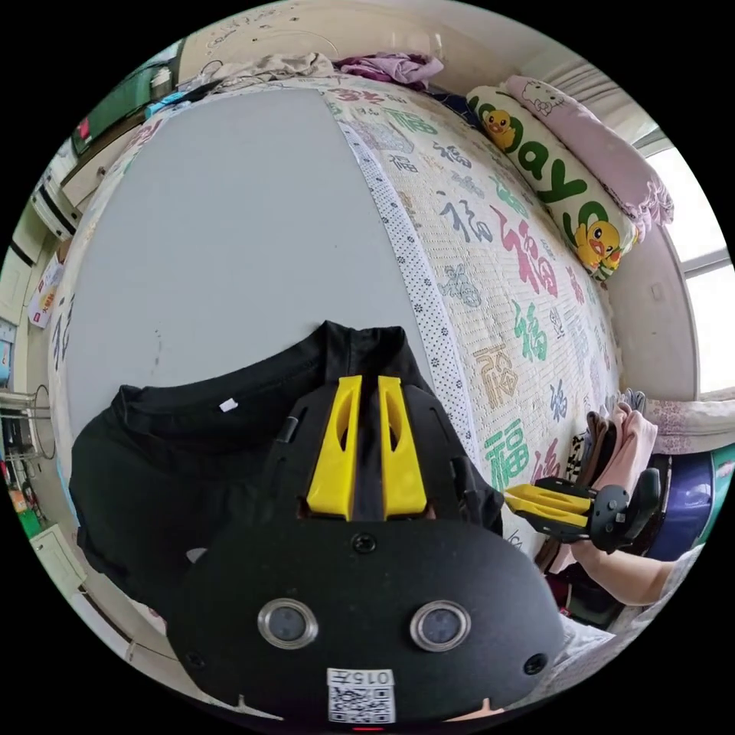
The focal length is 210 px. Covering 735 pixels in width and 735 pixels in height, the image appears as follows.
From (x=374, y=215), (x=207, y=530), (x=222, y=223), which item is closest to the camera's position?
(x=207, y=530)

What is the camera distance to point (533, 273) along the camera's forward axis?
1.084ft

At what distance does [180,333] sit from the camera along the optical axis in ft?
0.48

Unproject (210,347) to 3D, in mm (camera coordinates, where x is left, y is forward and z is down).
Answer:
(140, 155, -24)

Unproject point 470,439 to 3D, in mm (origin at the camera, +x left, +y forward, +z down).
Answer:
(-117, 231, 75)

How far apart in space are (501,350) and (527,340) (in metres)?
0.08

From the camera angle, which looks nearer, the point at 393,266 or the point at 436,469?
the point at 436,469

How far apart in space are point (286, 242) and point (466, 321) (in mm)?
228

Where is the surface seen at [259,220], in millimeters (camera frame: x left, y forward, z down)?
(122, 179, -169)

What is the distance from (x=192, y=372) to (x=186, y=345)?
2.6 cm

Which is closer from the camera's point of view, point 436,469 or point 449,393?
point 436,469

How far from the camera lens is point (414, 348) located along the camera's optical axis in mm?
217

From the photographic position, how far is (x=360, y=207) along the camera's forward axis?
219 mm

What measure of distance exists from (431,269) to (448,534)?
0.27 m

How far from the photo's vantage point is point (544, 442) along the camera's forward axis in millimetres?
288

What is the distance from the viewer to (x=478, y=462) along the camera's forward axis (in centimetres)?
23.3

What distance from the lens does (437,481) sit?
2.61 inches

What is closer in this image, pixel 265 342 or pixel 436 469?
pixel 436 469

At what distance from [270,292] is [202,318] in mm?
69

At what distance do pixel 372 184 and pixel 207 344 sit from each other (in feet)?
0.95

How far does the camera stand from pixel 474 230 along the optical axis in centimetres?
28.8

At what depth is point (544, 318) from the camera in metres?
0.32

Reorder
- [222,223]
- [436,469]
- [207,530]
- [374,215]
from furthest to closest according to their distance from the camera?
[374,215] → [222,223] → [207,530] → [436,469]
